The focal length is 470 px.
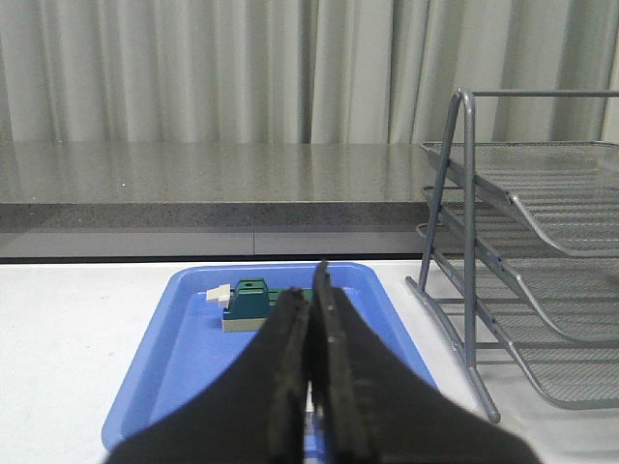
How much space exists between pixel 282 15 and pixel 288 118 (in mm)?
256

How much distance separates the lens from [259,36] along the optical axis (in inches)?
48.80

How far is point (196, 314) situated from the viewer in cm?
56.6

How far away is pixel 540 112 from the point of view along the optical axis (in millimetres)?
1310

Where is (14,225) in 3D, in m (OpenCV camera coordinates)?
(-0.433, 0.022, 0.701)

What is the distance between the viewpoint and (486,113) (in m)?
1.295

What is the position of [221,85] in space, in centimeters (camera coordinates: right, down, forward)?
(-24.1, -33.7, 128.2)

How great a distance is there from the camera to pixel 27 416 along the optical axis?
1.327ft

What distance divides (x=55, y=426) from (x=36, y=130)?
107.2 centimetres

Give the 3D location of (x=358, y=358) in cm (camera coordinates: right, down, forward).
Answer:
(0.8, 2.6, 8.2)

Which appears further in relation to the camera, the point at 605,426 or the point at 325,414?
the point at 605,426

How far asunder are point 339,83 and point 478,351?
0.928 m

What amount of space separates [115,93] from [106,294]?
0.791m

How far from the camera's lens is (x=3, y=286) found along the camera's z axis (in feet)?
2.117

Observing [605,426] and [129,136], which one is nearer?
[605,426]

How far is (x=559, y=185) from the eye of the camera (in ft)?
1.924

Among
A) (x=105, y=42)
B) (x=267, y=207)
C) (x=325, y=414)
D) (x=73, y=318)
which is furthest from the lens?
(x=105, y=42)

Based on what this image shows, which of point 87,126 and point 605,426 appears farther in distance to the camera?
point 87,126

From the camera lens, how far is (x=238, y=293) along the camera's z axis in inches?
20.51

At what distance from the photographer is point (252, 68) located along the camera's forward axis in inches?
48.98

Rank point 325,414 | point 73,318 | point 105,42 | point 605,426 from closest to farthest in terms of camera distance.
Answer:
point 325,414 < point 605,426 < point 73,318 < point 105,42

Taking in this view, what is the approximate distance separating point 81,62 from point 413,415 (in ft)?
4.423

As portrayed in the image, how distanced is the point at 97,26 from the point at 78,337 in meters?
0.964
